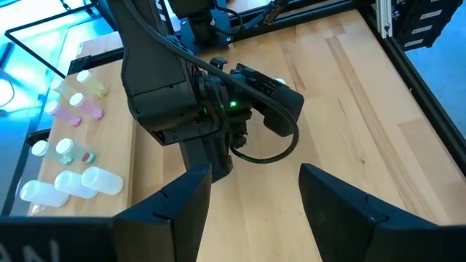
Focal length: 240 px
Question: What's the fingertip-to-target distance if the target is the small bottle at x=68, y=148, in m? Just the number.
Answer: 0.401

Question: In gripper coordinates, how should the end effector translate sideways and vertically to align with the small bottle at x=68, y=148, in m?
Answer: left 0.288, then down 0.102

